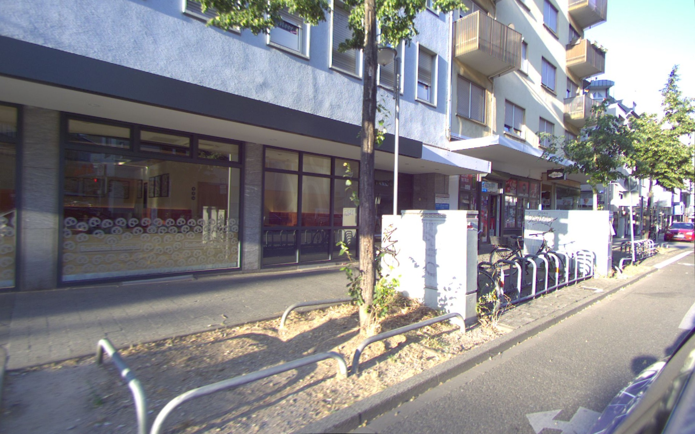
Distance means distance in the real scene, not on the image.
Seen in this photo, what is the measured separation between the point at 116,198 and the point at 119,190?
1.13ft

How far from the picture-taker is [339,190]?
1083 centimetres

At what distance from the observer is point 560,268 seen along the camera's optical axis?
798 centimetres

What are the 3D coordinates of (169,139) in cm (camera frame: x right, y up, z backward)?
(-473, 192, -978)

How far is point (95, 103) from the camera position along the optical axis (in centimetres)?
535

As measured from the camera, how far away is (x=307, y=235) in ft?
29.4

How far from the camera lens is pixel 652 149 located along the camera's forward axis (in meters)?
18.9

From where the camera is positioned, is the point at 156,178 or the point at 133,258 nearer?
the point at 133,258

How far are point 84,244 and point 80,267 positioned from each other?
0.38 m

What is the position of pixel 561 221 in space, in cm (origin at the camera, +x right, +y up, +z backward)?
(593, -22, -972)

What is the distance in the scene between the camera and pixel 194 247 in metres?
7.17

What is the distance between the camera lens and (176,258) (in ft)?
22.9

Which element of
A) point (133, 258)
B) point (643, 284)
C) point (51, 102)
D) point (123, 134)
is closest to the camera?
point (51, 102)

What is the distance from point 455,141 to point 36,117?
1148 centimetres

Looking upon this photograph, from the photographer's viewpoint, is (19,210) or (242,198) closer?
(19,210)

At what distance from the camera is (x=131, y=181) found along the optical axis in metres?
15.6

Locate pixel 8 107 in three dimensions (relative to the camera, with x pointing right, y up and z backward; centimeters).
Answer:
(-532, 162, -572)

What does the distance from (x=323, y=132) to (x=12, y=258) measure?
532 cm

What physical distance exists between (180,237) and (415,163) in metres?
6.89

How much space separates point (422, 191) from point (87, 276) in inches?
394

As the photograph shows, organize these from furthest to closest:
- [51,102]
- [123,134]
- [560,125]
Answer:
[560,125]
[123,134]
[51,102]

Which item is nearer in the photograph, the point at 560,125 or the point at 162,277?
the point at 162,277

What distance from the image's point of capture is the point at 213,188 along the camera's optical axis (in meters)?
12.1
